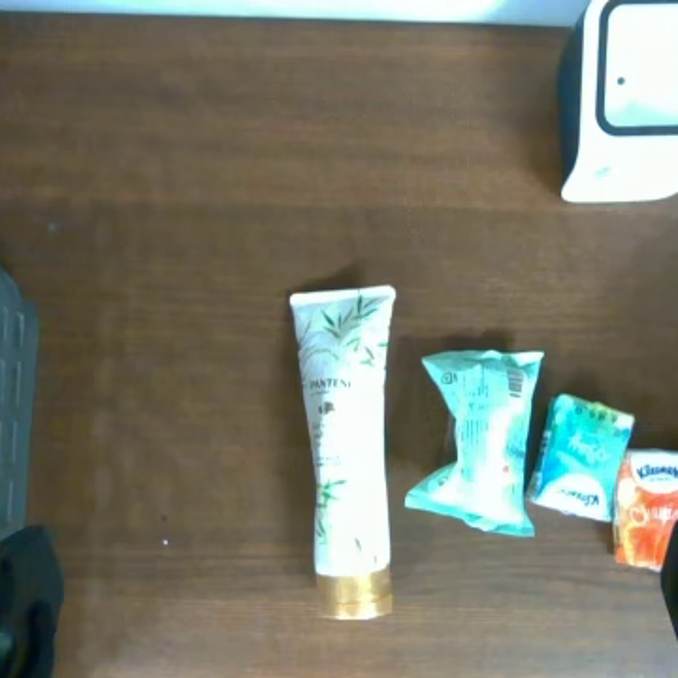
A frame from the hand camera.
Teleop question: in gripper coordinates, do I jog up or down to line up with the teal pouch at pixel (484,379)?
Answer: Go down.
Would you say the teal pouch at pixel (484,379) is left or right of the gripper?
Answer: That's right.
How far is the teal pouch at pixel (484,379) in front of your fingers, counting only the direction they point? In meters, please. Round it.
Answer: Around 0.28m to go.
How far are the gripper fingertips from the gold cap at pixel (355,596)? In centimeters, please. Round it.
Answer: 31cm, roughly.
